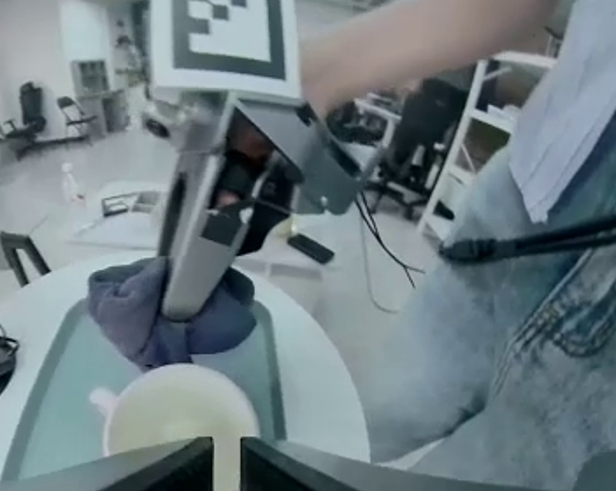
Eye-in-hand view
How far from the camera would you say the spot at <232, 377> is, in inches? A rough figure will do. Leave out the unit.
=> 9
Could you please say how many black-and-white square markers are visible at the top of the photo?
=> There is one black-and-white square marker.
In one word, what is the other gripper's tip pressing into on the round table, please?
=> Cloth
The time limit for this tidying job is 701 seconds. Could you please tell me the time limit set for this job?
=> 701 seconds
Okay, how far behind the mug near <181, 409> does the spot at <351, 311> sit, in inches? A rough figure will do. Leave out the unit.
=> 51
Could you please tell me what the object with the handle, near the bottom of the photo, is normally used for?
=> It is normally used for holding drinks.
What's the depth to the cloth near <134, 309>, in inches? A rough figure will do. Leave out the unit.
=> 4
